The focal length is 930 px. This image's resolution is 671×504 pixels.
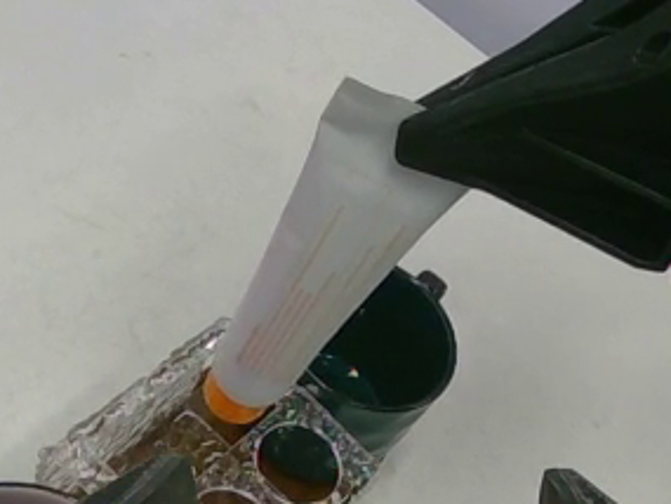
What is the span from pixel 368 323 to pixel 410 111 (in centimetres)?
24.0

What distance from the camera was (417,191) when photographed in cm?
26.9

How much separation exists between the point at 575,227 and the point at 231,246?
354 millimetres

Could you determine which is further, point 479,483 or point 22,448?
point 479,483

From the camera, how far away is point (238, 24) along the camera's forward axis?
71.6 centimetres

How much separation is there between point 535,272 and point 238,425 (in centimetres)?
34.9

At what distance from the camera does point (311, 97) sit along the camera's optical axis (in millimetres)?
696

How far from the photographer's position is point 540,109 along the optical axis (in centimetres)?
23.3

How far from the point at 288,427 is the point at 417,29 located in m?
0.497

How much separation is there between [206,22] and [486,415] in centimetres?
35.2

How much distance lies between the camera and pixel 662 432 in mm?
617

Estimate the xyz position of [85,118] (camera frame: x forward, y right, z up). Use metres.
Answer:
(0.602, -0.154, 0.081)

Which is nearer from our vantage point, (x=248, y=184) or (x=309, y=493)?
(x=309, y=493)

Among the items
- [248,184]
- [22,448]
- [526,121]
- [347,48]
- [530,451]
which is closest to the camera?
[526,121]

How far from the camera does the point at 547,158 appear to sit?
0.243 metres

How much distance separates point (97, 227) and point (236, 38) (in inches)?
8.55

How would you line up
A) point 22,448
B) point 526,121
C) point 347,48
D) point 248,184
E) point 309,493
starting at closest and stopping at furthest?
point 526,121 → point 309,493 → point 22,448 → point 248,184 → point 347,48

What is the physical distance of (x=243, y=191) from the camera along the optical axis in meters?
0.612

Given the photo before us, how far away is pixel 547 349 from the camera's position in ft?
2.050

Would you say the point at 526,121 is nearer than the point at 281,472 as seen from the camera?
Yes

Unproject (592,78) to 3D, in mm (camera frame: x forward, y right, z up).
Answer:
(217, 59, 39)

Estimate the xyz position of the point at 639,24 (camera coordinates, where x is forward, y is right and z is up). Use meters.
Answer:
(0.215, 0.069, 0.051)

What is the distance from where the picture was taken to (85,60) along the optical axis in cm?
63.5
